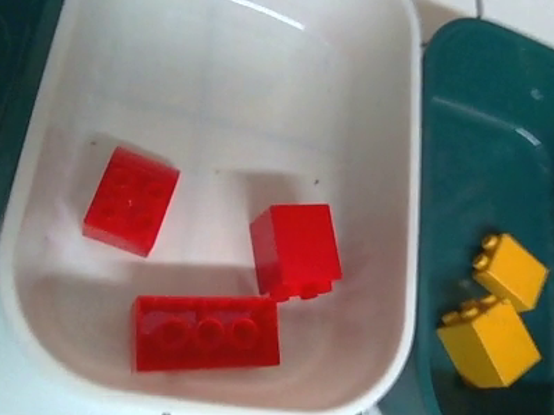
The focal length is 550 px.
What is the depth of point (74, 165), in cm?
25.8
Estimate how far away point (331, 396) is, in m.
0.232
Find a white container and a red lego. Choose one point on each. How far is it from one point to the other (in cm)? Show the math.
White container: at (241, 49), depth ≈ 31.3 cm
Red lego: at (127, 209), depth ≈ 24.6 cm
Difference across the image ≈ 10.6 cm
Depth difference = 31.3 - 24.6 = 6.7 cm
Straight-line distance = sqrt(difference across the image^2 + depth difference^2) = sqrt(10.6^2 + 6.7^2) = 12.5 cm
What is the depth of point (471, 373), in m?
0.306
